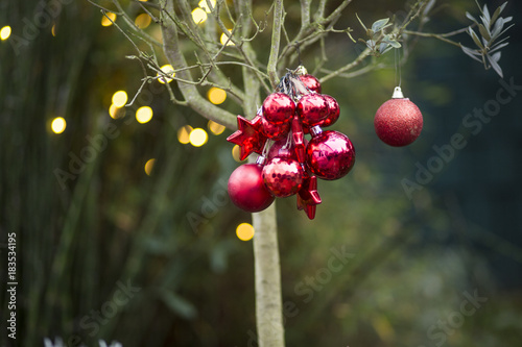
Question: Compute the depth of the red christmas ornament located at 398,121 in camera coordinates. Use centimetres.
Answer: 98.0

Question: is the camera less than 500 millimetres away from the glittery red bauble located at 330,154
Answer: No.

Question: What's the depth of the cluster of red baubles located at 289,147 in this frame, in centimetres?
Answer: 94.2

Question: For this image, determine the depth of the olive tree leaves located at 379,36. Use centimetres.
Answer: 99.3

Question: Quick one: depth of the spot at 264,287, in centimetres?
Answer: 110.7

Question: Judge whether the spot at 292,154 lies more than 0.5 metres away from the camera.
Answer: Yes.

